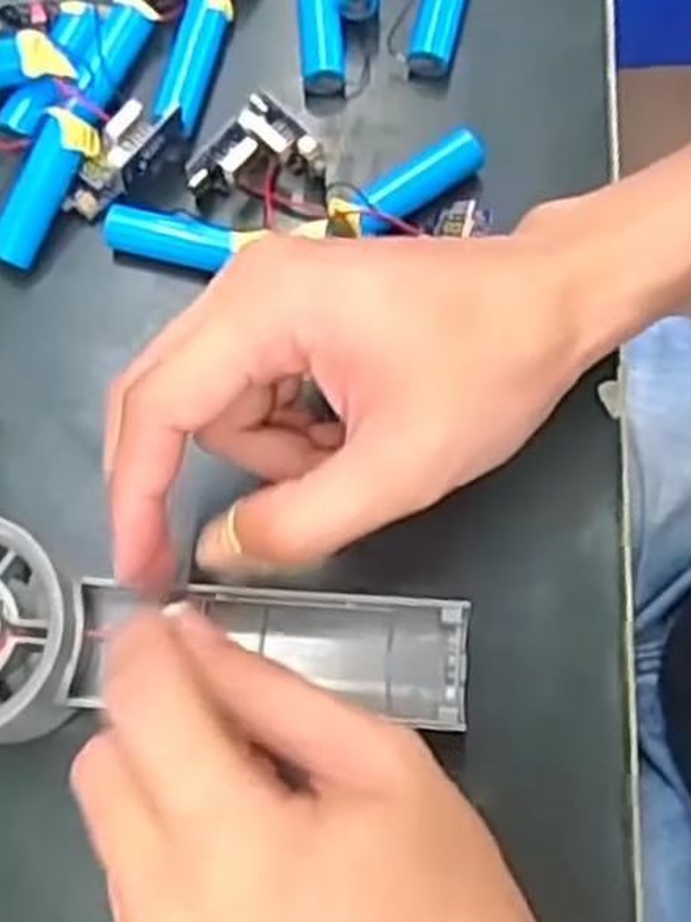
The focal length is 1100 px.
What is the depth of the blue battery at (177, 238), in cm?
35.3
